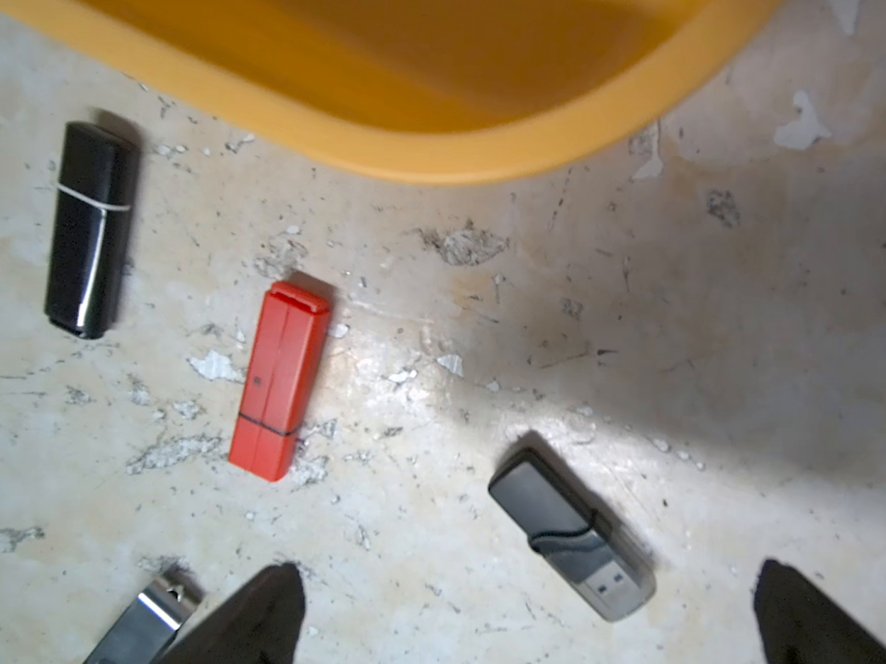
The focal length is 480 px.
[INFO] the grey drive seen at [573, 533] horizontal offset from tool tip (meters): right 0.018
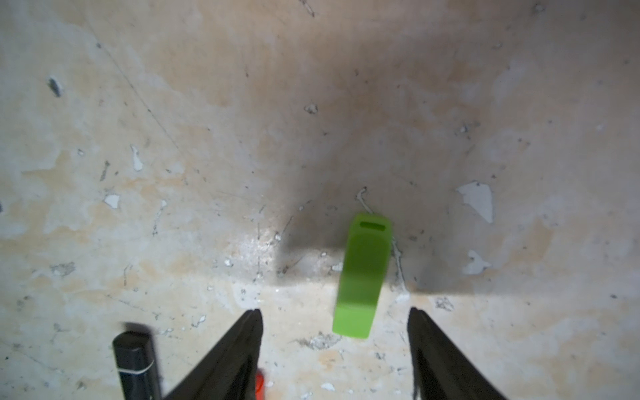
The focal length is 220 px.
[INFO] the green drive seen at [363, 273] horizontal offset from tool tip (meters): right 0.016
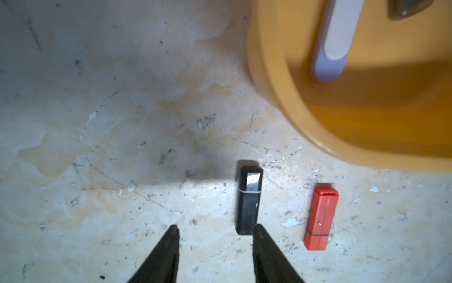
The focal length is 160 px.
[INFO] the black flash drive seen at [248, 203] horizontal offset from tool tip (meters): right 0.021
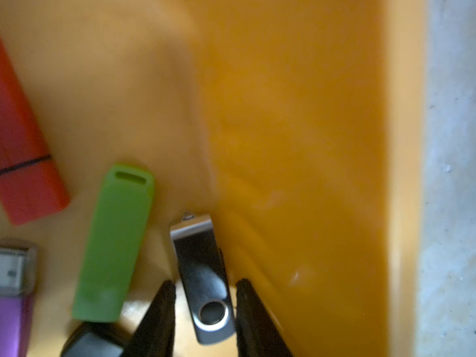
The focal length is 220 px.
[INFO] the black-and-silver swivel usb flash drive seen at [200, 267] horizontal offset from tool tip (meters): left 0.005
